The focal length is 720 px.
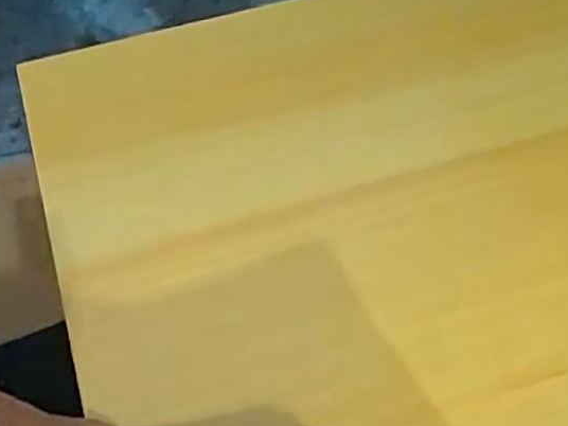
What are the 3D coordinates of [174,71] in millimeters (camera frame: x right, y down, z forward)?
(-54, -70, 347)

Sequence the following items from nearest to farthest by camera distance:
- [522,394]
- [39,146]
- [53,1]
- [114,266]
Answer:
[522,394] → [114,266] → [39,146] → [53,1]

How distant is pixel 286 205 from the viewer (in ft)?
0.954

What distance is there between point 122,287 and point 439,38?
19.1cm

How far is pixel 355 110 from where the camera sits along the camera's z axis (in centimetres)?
31.8

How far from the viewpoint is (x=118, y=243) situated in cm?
27.7

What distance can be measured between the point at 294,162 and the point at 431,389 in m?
0.109

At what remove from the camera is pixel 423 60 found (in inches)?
13.24

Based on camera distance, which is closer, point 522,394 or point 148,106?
point 522,394

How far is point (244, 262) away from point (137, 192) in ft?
0.189

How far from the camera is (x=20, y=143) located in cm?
96.9

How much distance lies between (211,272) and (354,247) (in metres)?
0.055

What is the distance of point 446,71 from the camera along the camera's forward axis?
0.332m

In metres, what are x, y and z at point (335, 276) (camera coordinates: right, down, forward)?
(0.018, 0.023, 0.267)

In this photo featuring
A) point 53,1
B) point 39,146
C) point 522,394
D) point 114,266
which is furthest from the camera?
point 53,1

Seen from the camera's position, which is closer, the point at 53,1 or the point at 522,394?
the point at 522,394

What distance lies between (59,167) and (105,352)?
0.096 metres

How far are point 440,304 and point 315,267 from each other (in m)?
0.046

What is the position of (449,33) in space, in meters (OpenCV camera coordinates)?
(0.079, -0.087, 0.348)

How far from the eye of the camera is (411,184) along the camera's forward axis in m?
0.295

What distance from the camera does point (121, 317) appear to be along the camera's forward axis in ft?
0.854

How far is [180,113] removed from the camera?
0.326m
